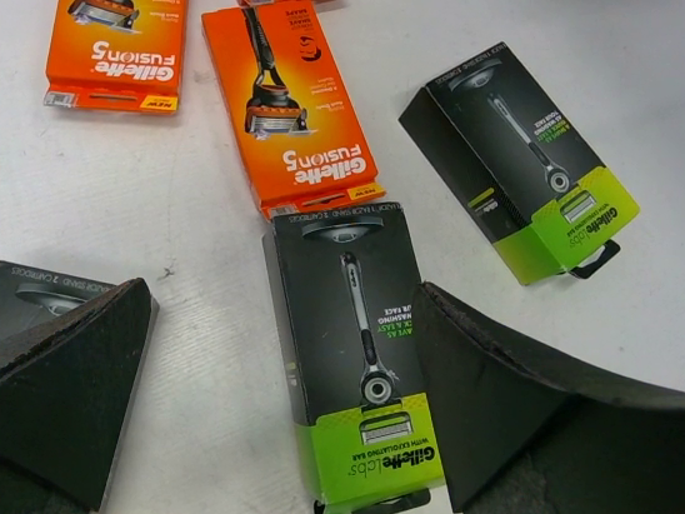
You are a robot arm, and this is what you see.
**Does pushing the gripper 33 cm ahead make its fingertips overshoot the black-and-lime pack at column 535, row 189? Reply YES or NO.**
YES

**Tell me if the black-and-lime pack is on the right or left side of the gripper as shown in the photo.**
right

